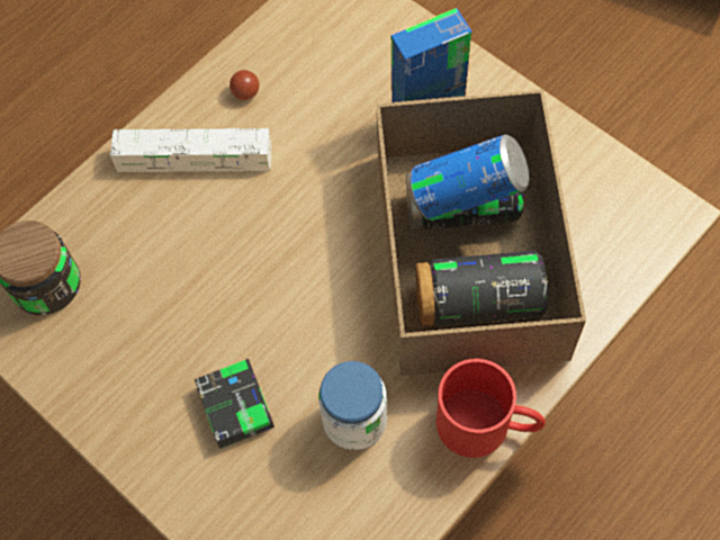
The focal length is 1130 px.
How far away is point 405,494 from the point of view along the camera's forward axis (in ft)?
4.131

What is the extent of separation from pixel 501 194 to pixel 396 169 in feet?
0.725

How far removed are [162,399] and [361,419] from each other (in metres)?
0.264

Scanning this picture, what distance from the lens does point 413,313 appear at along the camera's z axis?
1.350 m

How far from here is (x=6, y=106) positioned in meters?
2.240

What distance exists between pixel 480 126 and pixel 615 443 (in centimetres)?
74.7

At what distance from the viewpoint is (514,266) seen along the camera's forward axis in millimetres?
1286

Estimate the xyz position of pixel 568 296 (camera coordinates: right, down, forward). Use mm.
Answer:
(237, 30, 1280)

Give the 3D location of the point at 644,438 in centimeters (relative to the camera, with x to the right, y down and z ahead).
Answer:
(47.9, 28.4, 190.7)

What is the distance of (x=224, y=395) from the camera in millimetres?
1287

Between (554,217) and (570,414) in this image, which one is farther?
(570,414)

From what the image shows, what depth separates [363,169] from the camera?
4.731 ft

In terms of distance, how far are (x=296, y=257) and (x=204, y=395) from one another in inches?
8.44

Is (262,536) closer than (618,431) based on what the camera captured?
Yes

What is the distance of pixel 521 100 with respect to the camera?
135.3 cm

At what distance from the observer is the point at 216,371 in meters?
1.300
